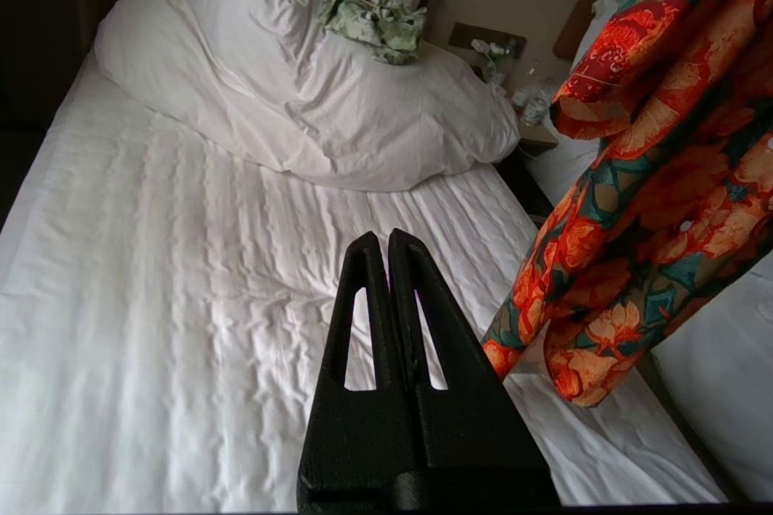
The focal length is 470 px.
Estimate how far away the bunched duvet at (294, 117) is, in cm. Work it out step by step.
Physical size ≈ 32.6 cm
Opposite edges: (275, 169), (328, 31)
Size in the image = √((328 − 275)² + (169 − 31)²) = 148 px
Depth = focal length × physical size / size in the image = 470 × 32.6 / 148 = 103.5 cm
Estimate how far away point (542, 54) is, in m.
2.034
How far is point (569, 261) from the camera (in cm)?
42.4
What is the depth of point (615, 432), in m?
0.762
